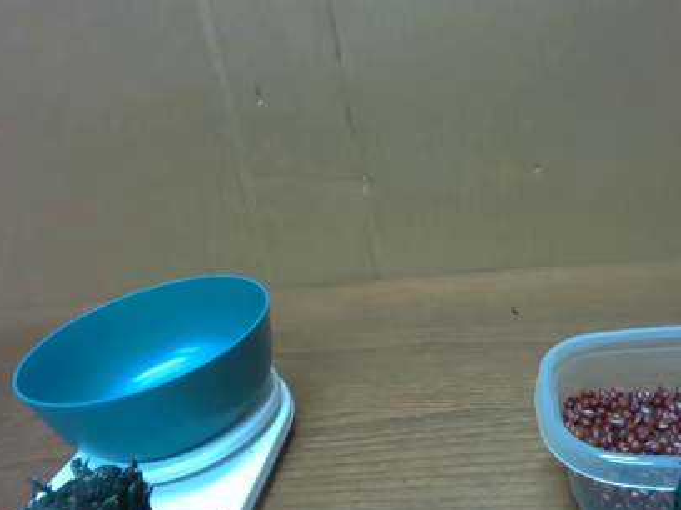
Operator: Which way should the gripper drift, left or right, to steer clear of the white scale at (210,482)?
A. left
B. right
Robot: B. right
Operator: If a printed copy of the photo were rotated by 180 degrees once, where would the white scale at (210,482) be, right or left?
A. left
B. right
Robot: B. right
